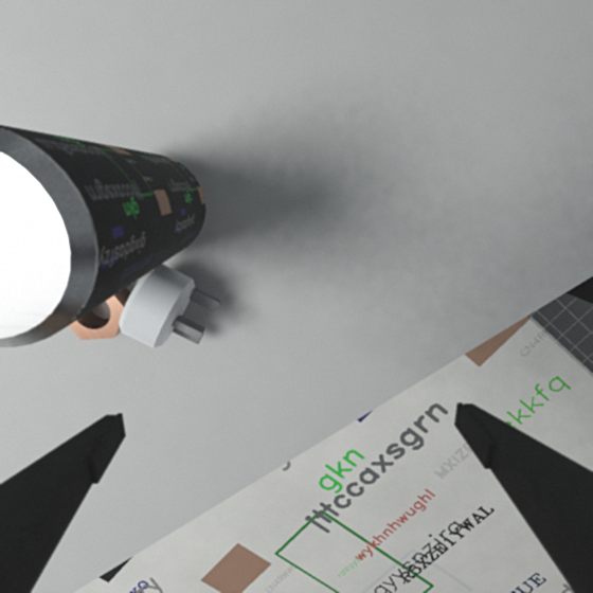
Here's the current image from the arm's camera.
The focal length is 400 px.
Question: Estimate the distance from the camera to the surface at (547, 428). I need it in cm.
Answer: approximately 26.2 centimetres

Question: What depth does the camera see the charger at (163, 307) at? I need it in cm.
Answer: approximately 19.1 centimetres

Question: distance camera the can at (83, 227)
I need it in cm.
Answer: approximately 9.0 centimetres

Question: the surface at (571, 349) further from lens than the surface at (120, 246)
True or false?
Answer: true

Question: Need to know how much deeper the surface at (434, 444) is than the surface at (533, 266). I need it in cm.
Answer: approximately 3.5 centimetres

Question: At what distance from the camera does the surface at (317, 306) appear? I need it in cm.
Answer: approximately 23.4 centimetres

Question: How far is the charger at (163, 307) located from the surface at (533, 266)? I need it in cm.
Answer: approximately 20.6 centimetres

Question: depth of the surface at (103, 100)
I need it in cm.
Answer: approximately 20.1 centimetres

